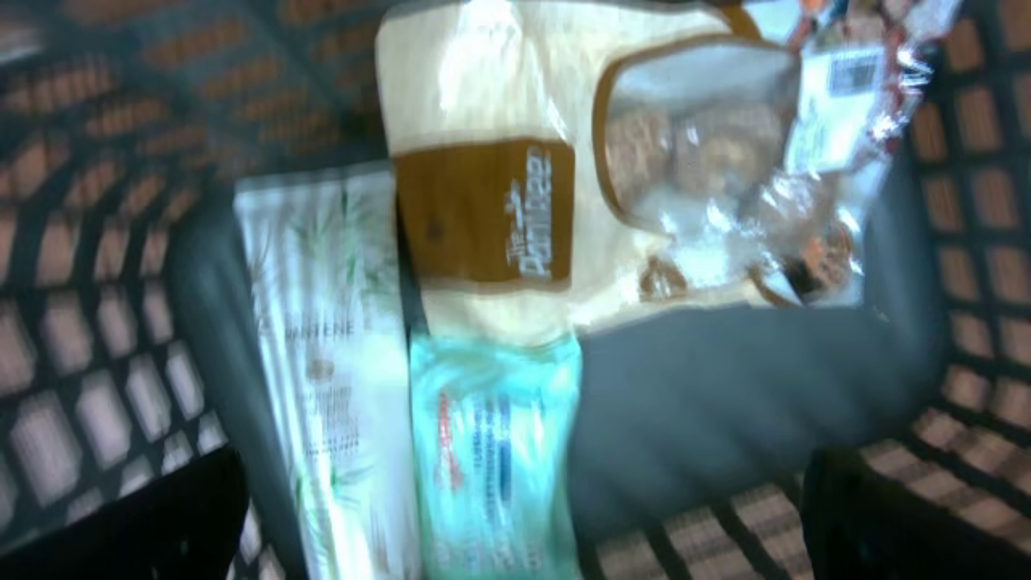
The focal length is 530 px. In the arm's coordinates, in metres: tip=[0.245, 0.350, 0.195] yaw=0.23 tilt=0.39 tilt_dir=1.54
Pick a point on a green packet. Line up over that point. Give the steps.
Green packet: at (495, 393)
Going straight down, the gripper lands at: (482, 336)
Gap right in the picture ≈ 0.007 m
Gap up in the picture ≈ -0.028 m
Picture right, in the arm's axes = (cos(yaw), sin(yaw)) = (cos(0.23), sin(0.23)) = (0.974, 0.228)
Picture up, in the arm's axes = (-sin(yaw), cos(yaw)) = (-0.228, 0.974)
Move = gap right · picture right + gap up · picture up = 0.007 · (0.974, 0.228) + (-0.028) · (-0.228, 0.974) = (0.013, -0.026) m
Goal = tip + move = (0.245, 0.350) + (0.013, -0.026) = (0.258, 0.324) m
Length of the move = √(0.013² + (-0.026)²) = 0.029 m
Lined up before the move (within 0.02 m)? 0.029 ≥ 0.02, so no
